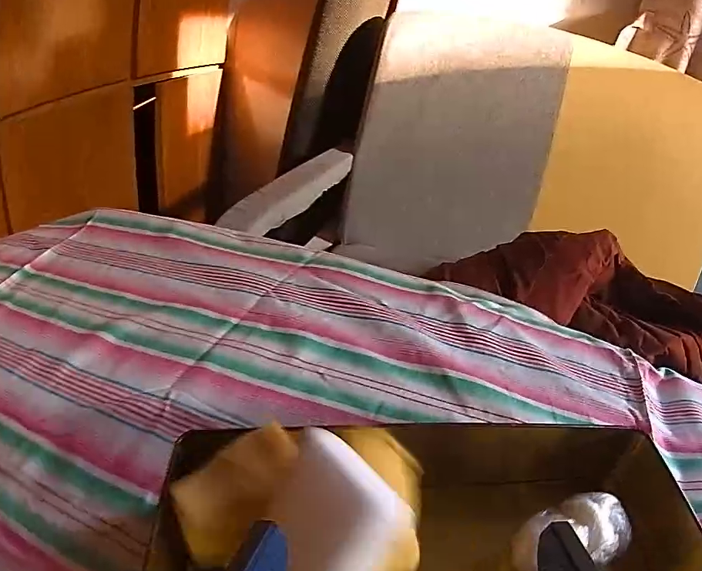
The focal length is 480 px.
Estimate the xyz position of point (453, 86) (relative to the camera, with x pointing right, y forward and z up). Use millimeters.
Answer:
(187, 880, 406)

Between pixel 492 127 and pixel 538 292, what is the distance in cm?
47.9

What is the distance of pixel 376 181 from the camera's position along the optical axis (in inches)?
38.28

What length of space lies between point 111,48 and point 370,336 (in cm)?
87.6

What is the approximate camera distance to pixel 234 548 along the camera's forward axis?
0.577ft

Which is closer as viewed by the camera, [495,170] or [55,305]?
[55,305]

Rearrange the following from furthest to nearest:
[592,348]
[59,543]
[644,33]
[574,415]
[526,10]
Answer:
[526,10] > [644,33] > [592,348] > [574,415] > [59,543]

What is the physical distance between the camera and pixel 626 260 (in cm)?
56.0

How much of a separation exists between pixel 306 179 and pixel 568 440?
0.661m

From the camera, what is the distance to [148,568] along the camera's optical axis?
0.512ft

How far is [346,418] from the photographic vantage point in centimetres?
30.9

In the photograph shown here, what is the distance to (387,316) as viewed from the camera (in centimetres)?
41.2

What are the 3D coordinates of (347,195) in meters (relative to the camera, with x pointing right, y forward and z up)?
(-0.011, 1.001, 0.192)

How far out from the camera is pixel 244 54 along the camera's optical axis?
4.001ft

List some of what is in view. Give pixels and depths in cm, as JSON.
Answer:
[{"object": "dark red cloth", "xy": [669, 318], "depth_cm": 49.6}, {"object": "blurry white block", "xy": [337, 557], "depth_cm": 16.0}]

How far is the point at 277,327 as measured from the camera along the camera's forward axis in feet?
1.294

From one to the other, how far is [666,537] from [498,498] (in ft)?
0.354

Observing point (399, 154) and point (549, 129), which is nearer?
point (549, 129)
